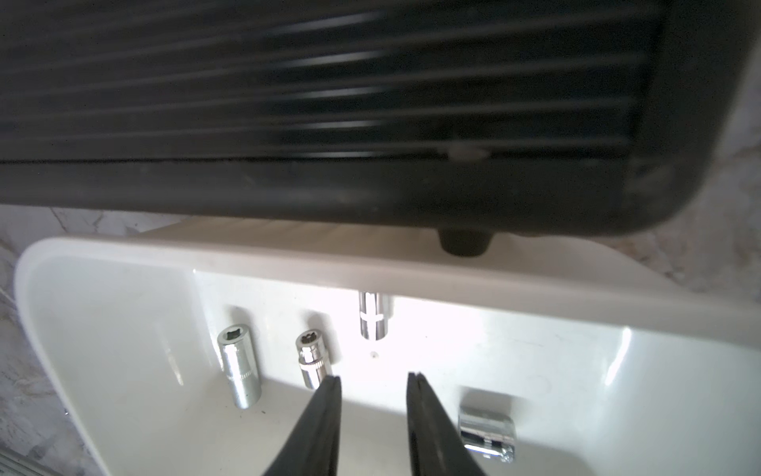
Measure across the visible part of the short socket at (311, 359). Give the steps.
Physical span ≈ 1.6 cm
Opposite edges: (299, 363), (328, 354)
Apparent span = √((328 - 299)² + (363 - 354)²) = 30 px
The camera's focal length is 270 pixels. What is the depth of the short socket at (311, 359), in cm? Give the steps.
Distance from the camera = focal length · physical span / apparent span = 270 · 1.6 / 30 = 14.4 cm
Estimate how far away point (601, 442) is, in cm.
12.2
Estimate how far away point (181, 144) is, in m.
0.060
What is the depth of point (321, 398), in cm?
8.0
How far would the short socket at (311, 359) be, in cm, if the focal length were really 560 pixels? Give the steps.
Distance from the camera = focal length · physical span / apparent span = 560 · 1.6 / 30 = 29.9 cm
